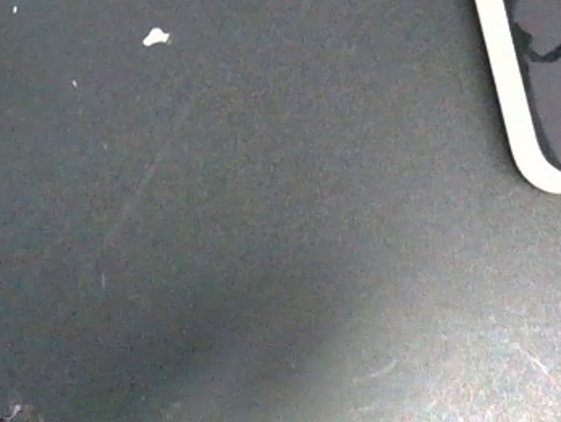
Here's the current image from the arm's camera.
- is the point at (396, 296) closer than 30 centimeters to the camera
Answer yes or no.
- yes
